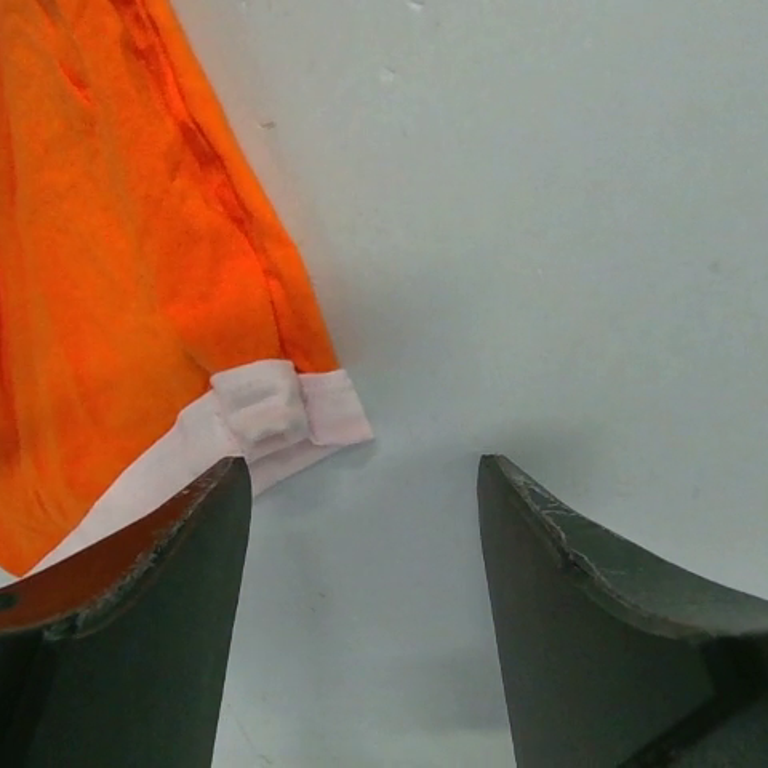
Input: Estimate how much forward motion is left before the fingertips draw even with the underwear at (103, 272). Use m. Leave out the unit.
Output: 0.057
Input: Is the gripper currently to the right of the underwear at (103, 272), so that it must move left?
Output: Yes.
